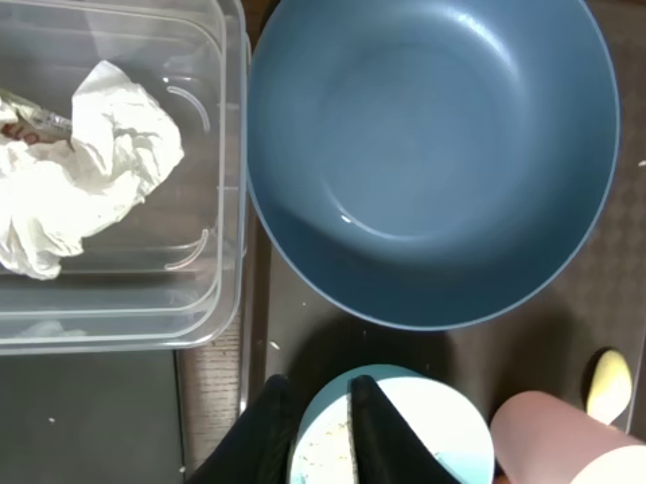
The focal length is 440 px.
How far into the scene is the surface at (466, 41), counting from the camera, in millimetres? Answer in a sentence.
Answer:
In camera coordinates, the surface at (466, 41) has a depth of 258 millimetres.
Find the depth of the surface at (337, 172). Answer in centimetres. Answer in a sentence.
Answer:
The surface at (337, 172) is at a depth of 26.0 centimetres.
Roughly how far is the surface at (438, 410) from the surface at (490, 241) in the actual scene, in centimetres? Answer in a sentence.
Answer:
In the real scene, the surface at (438, 410) and the surface at (490, 241) are separated by 10.8 centimetres, point to point.
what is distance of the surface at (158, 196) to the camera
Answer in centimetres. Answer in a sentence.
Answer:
Looking through the camera, the surface at (158, 196) is about 24.4 centimetres away.
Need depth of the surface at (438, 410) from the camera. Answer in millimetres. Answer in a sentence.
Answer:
In this image, the depth of the surface at (438, 410) is roughly 243 millimetres.
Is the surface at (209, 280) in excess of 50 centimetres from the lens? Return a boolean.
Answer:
False
